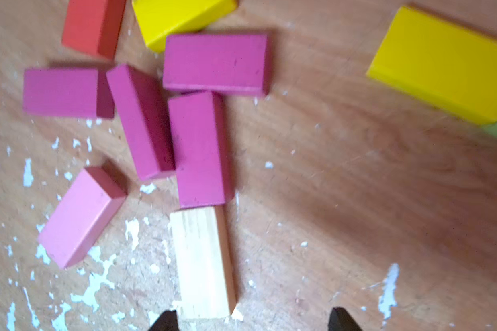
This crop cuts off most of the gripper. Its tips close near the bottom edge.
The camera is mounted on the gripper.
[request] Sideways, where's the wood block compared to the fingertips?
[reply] Left by 3.3cm.
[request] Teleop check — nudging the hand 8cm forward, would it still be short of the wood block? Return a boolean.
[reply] False
